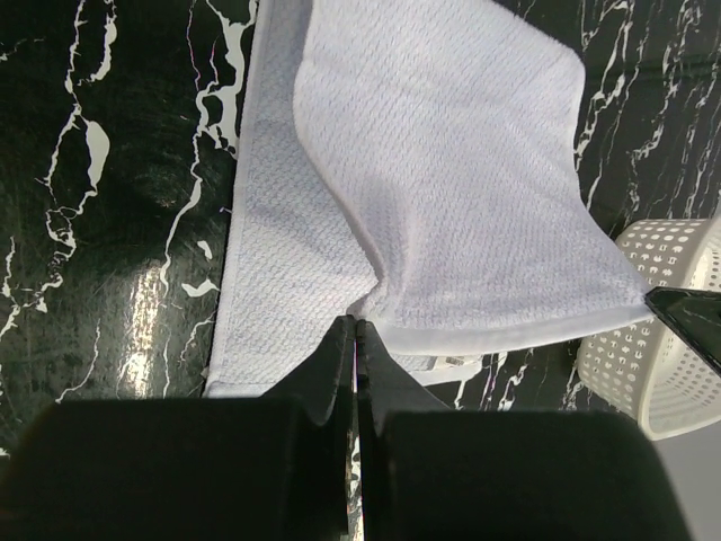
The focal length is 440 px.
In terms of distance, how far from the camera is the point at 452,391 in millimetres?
372

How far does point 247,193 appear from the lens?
0.744ft

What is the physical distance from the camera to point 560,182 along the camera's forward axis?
11.58 inches

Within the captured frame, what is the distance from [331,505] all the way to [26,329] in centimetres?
18.4

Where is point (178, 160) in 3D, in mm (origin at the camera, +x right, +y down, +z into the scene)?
(-86, -53, 204)

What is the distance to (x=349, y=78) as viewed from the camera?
0.734 ft

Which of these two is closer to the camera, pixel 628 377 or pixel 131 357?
pixel 131 357

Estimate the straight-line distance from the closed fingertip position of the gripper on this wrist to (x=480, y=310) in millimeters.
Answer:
94

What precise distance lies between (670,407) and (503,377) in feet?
0.84

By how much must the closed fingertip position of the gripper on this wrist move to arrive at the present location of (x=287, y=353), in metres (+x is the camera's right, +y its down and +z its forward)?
(-0.043, 0.028, 0.117)

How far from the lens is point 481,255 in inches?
9.56

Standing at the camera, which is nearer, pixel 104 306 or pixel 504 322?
pixel 104 306

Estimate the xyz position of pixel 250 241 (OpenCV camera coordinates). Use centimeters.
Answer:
(-5.9, -1.8, 23.4)

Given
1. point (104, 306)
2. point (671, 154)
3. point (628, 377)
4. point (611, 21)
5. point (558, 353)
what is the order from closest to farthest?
point (104, 306) → point (611, 21) → point (628, 377) → point (558, 353) → point (671, 154)

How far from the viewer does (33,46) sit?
0.17 meters

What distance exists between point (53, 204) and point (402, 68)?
182mm

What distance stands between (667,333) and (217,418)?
455 mm

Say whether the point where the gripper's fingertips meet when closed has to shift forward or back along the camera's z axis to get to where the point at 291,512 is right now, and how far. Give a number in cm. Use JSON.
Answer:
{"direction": "back", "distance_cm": 11.0}

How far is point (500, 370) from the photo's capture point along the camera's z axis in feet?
1.33

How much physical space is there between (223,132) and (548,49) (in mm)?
231

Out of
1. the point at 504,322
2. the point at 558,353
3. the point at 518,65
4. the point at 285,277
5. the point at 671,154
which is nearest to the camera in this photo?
the point at 504,322

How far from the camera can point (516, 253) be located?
253mm

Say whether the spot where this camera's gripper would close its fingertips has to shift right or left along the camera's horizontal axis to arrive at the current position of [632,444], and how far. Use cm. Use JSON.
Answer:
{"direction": "right", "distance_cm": 2.2}

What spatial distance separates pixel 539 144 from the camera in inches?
11.71

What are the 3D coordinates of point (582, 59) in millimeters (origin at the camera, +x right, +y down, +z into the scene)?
(182, -178, 358)

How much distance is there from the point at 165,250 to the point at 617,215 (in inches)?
17.47
